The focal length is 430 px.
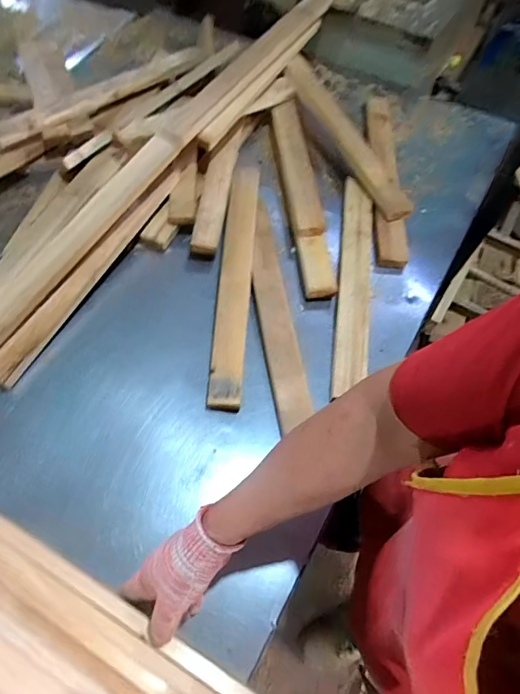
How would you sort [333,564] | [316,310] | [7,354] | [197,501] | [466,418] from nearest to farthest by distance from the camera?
[466,418] < [197,501] < [7,354] < [316,310] < [333,564]

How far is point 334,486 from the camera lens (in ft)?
1.288

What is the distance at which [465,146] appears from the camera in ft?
3.696

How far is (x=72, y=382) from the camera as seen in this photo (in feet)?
2.179

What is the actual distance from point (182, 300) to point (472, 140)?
83.3cm

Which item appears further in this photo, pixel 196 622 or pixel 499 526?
pixel 196 622

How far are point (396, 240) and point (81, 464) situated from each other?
2.319ft

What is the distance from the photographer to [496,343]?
11.52 inches

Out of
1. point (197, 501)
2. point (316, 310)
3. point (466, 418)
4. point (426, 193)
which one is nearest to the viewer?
point (466, 418)

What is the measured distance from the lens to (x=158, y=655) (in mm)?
428

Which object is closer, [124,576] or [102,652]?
[102,652]

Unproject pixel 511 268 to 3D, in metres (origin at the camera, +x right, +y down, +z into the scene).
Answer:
(0.695, -0.211, 1.320)

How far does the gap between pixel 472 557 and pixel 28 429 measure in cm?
60.6

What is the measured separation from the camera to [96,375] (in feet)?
2.206

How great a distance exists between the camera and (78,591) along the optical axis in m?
0.451

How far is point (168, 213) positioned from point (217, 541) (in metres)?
0.635

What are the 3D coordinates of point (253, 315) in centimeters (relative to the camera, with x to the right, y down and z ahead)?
(-1.5, -5.1, 76.3)

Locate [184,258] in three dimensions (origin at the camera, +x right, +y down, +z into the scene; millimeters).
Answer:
(-144, -161, 813)

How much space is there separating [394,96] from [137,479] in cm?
114.5

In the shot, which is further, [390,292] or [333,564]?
[333,564]

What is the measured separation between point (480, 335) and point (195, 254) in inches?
23.22

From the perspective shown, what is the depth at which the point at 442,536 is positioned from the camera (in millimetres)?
269

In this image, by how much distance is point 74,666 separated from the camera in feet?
1.359
